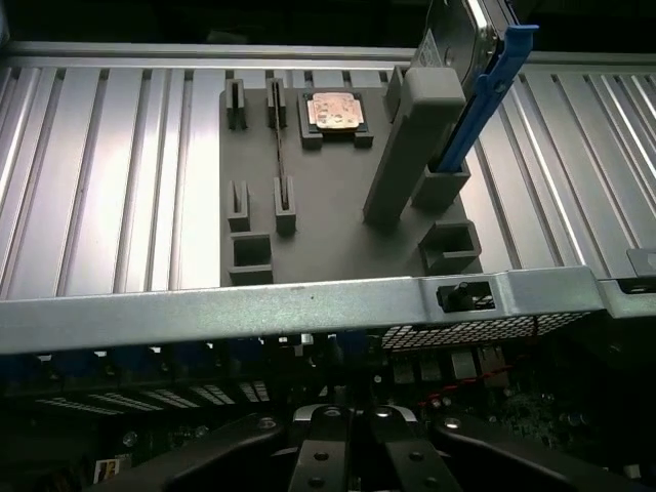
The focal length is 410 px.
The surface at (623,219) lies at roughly thirty-eight centimetres from the camera.
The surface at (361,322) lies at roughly thirteen centimetres from the camera.
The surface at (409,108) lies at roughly twenty-three centimetres from the camera.
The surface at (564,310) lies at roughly fourteen centimetres from the camera.
